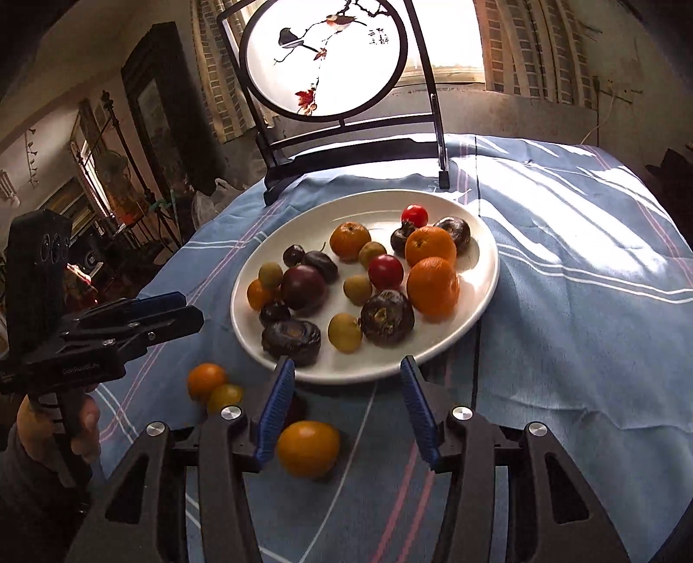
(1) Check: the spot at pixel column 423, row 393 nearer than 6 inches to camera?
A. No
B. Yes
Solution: B.
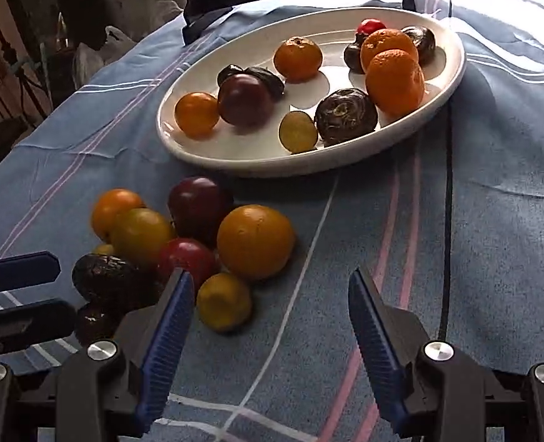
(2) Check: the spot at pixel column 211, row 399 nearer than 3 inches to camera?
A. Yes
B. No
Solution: B.
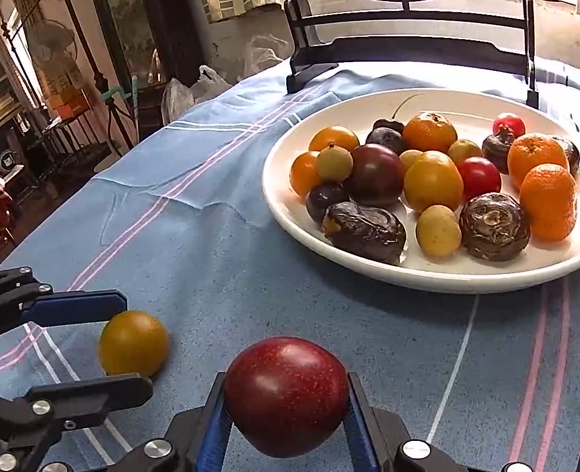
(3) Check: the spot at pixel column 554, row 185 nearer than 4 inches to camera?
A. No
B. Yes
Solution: A.
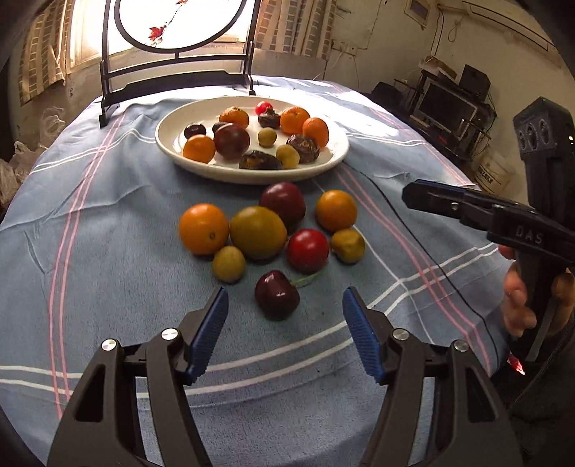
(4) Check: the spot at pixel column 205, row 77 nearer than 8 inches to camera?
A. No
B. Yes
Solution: A.
